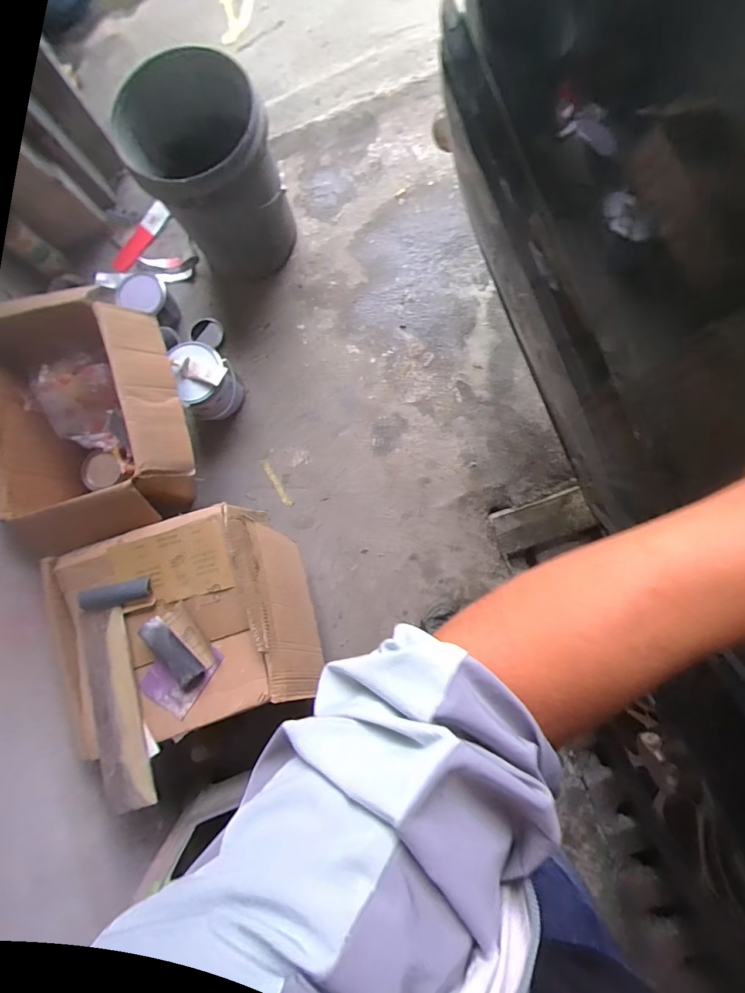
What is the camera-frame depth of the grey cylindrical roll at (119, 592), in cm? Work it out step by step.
Edge pixels: (77, 605), (151, 588)
Physical size parallel to the image plane ~ 14.3 cm
Apparent size = sqrt((151 - 77)**2 + (605 - 588)**2) = 76 px
Focal length ~ 450 px
Depth = focal length * physical size / apparent size = 450 * 14.3 / 76 = 84.7 cm
